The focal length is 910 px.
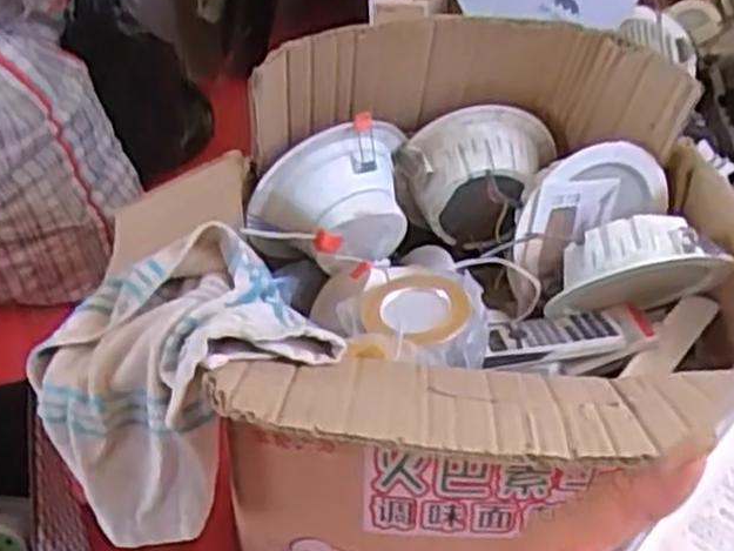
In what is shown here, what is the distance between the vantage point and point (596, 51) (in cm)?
84.0

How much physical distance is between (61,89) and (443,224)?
1.986 ft

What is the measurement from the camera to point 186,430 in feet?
2.260

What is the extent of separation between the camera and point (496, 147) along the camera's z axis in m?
0.919

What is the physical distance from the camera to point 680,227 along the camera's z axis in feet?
2.670

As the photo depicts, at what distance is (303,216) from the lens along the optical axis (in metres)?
0.881

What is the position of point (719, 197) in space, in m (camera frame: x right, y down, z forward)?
(0.334, -0.071, 0.881)

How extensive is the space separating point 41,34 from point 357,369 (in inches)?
37.34

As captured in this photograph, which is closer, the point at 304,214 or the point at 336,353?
the point at 336,353

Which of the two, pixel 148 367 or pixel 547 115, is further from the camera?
pixel 547 115

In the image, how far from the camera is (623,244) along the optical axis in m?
0.822

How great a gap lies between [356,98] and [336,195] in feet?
0.316

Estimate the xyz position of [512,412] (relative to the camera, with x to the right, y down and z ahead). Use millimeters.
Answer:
(93, 89, 580)

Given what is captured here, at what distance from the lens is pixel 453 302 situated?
2.583 ft

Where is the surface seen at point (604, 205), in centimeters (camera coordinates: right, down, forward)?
(22.5, -6.5, 88.0)

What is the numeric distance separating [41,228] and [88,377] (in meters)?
0.572

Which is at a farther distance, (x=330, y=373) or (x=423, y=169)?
(x=423, y=169)

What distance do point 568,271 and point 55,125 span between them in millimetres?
729

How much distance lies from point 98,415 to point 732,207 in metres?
0.607

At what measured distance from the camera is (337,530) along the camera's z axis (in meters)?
0.787

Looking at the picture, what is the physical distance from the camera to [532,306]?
88.3 cm
